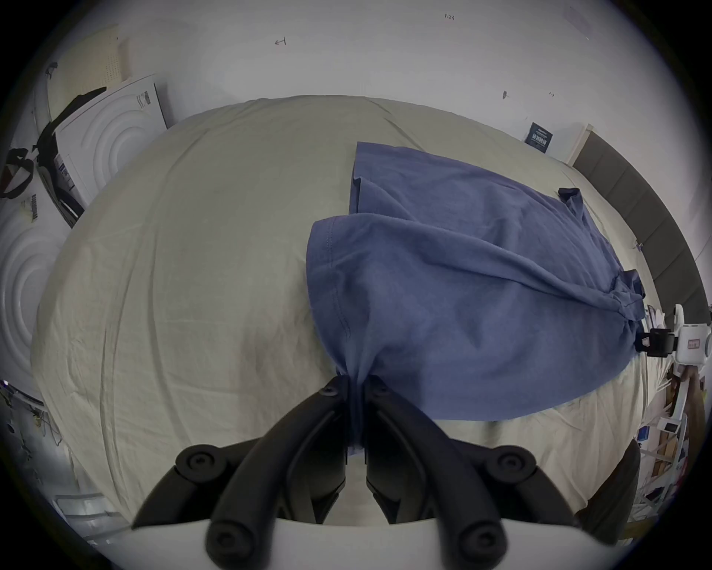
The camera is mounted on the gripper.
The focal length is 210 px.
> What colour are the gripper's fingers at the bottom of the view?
The gripper's fingers are black.
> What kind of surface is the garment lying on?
A bed with a fitted sheet
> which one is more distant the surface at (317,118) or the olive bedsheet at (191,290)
surface at (317,118)
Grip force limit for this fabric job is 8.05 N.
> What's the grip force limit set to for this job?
8.05 N
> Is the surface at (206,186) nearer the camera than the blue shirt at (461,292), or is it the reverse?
blue shirt at (461,292)
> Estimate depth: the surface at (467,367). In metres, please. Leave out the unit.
0.136
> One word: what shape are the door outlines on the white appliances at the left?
Round
